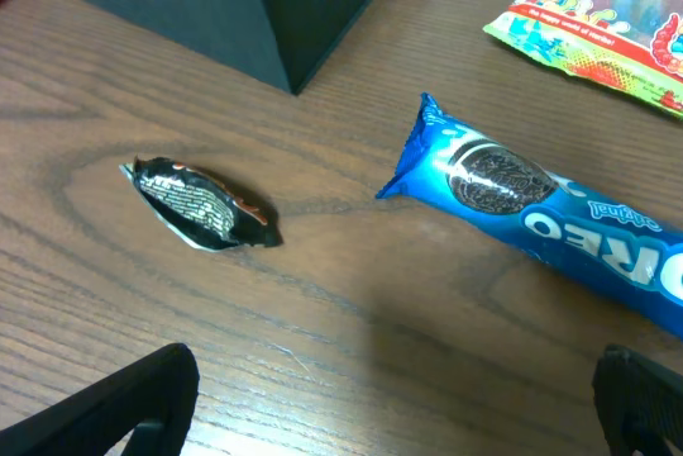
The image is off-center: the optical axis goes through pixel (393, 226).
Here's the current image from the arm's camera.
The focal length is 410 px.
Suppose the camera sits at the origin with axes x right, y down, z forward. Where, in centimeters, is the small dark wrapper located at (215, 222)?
[-8.2, -0.2, 18.9]

